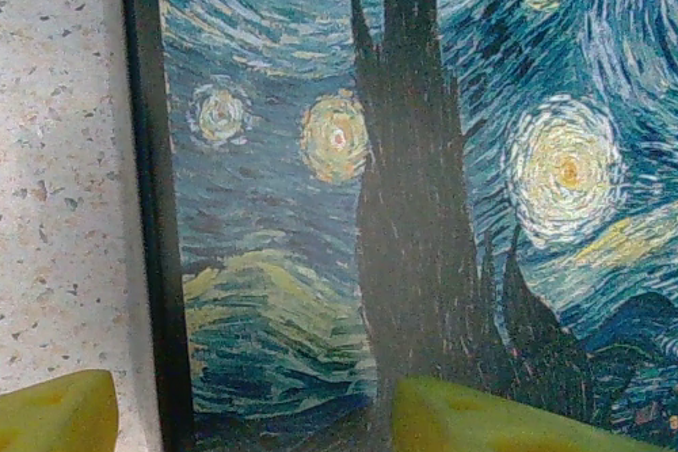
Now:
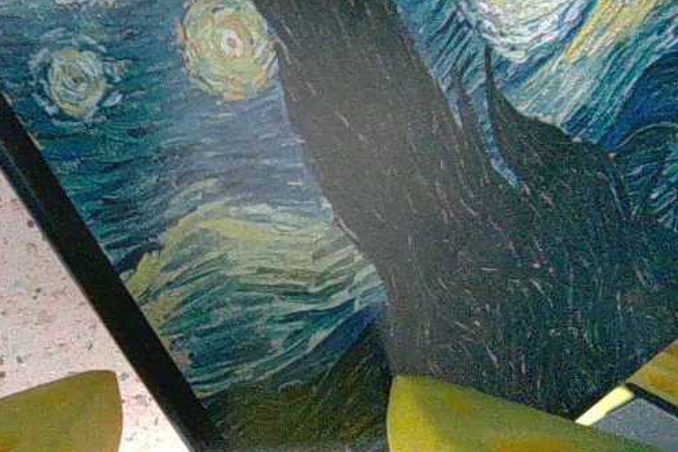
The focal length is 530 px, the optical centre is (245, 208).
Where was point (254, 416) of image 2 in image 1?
moved
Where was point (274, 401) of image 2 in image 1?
moved
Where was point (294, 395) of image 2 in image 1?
moved
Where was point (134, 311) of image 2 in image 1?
moved
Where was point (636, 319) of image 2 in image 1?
out of view
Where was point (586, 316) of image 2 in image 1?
out of view
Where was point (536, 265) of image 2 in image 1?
out of view
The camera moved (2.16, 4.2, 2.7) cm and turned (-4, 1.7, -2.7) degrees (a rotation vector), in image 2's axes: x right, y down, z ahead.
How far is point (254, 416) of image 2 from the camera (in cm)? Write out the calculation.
Same point in image 1: it moved, so can't triangulate
Depth by eye: about 8.9 cm
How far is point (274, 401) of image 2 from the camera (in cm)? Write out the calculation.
Same point in image 1: it moved, so can't triangulate
Depth by eye: about 8.9 cm
